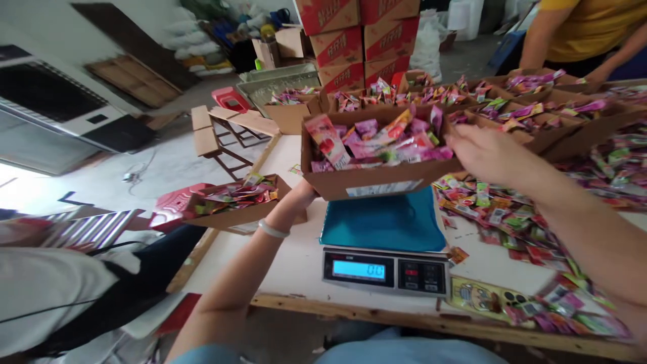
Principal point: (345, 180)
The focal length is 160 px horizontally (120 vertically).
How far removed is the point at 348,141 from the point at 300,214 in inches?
13.79

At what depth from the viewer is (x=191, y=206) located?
0.384 m

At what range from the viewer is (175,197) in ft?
3.016

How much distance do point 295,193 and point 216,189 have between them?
1.005 feet

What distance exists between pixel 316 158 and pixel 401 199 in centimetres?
32.4

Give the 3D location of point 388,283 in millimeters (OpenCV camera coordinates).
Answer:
(92, 290, 342)

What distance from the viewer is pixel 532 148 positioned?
37.8 cm

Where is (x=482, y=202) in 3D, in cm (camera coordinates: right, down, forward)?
(39.5, 8.4, 46.5)

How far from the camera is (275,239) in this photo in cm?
27.5

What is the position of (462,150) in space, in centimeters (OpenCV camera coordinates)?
(13.0, -4.4, 17.9)

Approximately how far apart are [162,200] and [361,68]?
2.201 metres

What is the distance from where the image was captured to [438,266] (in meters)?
0.330

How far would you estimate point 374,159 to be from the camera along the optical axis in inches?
8.18

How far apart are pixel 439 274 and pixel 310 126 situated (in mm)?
432

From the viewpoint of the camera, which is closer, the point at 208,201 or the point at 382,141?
the point at 382,141

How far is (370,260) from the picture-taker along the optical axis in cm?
35.5

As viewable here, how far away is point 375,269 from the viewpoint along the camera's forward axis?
35.4cm

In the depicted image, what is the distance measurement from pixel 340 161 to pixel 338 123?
0.087 meters

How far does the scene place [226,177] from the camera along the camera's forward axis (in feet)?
5.439
